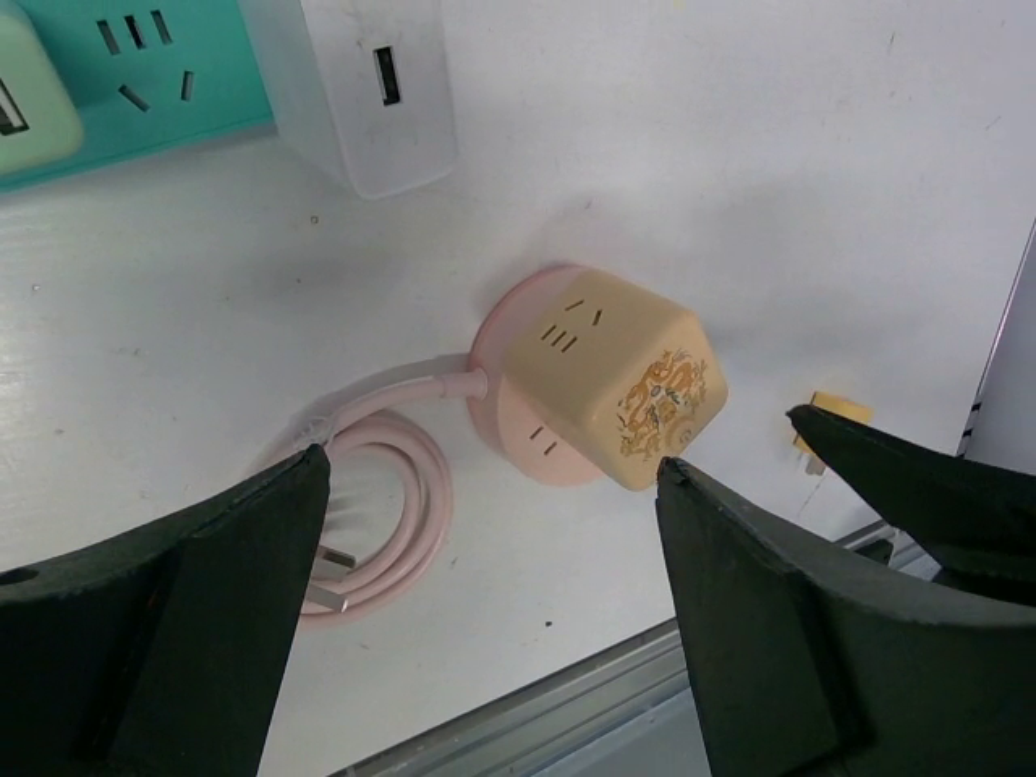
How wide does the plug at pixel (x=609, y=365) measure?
About 97 millimeters across.
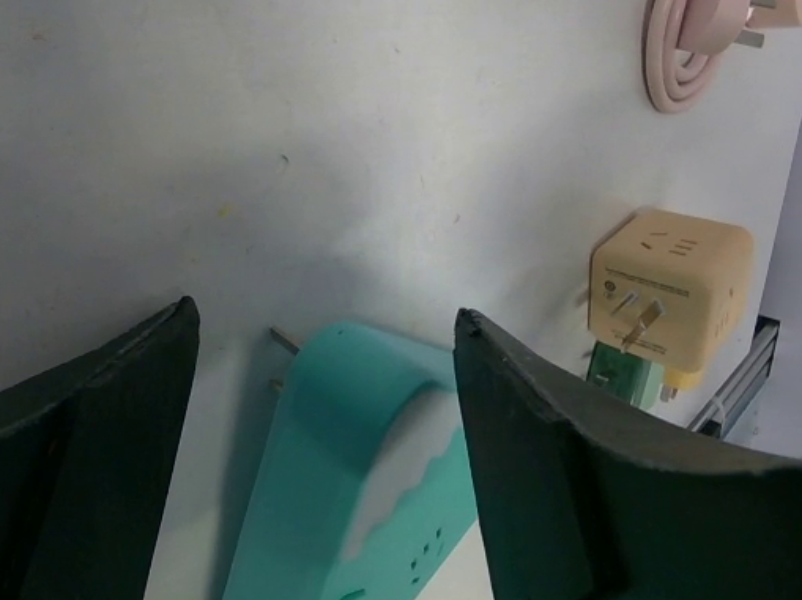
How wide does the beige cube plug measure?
About 77 millimeters across.
